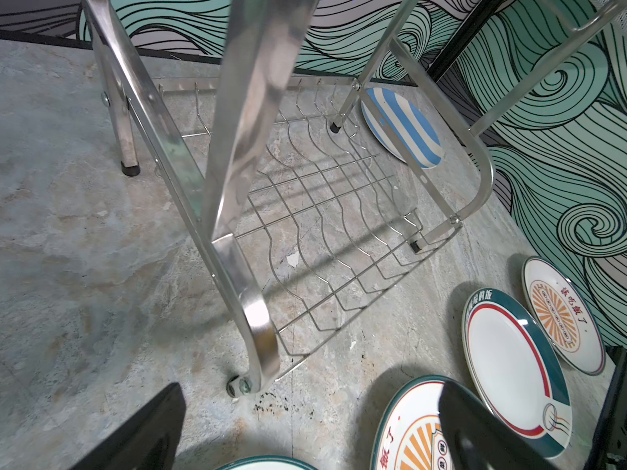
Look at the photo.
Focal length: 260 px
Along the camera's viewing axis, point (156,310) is 0.227 metres out.
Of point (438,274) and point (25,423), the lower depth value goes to point (25,423).
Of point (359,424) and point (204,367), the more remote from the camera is point (359,424).
